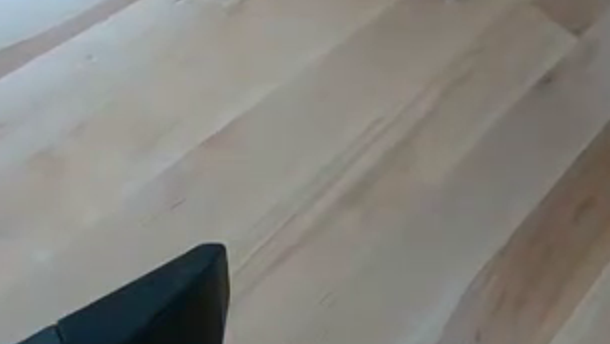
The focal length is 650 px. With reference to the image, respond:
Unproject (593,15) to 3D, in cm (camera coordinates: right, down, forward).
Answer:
(17.8, -9.7, 38.1)

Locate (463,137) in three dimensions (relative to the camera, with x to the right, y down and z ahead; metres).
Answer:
(0.082, -0.018, 0.328)

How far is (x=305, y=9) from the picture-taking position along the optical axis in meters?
0.359

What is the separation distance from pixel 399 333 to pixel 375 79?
134mm

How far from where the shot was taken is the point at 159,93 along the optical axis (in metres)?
0.324

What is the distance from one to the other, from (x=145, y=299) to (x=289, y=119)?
24.2 cm

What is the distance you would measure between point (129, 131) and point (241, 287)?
9.2cm

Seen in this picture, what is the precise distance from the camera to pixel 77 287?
0.277 metres

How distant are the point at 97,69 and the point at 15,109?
4.1 centimetres

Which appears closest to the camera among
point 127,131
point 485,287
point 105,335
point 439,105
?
point 105,335

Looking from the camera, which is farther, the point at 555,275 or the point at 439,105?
the point at 439,105

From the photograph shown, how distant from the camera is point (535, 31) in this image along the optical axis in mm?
369

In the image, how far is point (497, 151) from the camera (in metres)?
0.326

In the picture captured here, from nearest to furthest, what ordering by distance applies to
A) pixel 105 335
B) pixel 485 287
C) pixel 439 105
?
pixel 105 335
pixel 485 287
pixel 439 105

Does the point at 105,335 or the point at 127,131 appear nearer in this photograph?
the point at 105,335

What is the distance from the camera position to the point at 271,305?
0.279 metres

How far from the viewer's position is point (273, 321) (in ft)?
0.904

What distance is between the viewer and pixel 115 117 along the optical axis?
31.5cm

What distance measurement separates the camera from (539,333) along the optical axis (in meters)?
0.282

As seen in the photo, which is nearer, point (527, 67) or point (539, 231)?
point (539, 231)

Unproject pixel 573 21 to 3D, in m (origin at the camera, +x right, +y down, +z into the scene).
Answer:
(0.163, -0.092, 0.376)

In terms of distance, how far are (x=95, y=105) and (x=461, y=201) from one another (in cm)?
18.0
